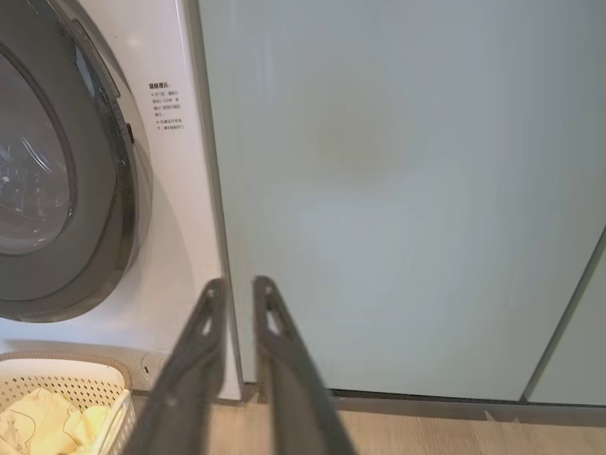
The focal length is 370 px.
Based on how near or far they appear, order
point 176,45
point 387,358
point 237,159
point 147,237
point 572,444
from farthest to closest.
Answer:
point 572,444 → point 387,358 → point 147,237 → point 237,159 → point 176,45

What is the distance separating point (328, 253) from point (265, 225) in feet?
0.274

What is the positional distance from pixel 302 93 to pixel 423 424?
0.561 m

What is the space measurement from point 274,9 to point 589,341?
0.546 meters

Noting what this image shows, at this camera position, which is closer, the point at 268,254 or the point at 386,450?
the point at 268,254

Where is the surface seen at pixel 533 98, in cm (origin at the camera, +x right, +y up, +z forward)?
(20.5, 11.6, 36.2)

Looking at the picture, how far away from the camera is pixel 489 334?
0.506m

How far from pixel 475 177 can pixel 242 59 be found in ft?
0.848

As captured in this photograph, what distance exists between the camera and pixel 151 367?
566mm

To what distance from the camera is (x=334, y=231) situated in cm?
42.9

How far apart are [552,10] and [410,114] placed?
0.132 meters

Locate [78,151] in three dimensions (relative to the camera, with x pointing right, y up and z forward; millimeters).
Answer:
(-235, 81, 353)

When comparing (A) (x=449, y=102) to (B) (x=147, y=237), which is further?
(B) (x=147, y=237)

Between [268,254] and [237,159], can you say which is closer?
[237,159]

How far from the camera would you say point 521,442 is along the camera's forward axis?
0.602 metres

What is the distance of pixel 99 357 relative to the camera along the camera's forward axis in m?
0.524

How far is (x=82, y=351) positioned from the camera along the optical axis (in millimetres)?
553

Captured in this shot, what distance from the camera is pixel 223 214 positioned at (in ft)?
1.398

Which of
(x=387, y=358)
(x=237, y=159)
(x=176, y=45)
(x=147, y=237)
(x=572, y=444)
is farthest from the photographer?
(x=572, y=444)

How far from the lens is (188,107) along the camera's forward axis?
356 mm

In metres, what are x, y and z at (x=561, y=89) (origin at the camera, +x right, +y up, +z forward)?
(0.228, 0.122, 0.359)

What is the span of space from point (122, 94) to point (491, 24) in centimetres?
34.1

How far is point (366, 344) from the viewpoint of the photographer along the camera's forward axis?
1.700 ft
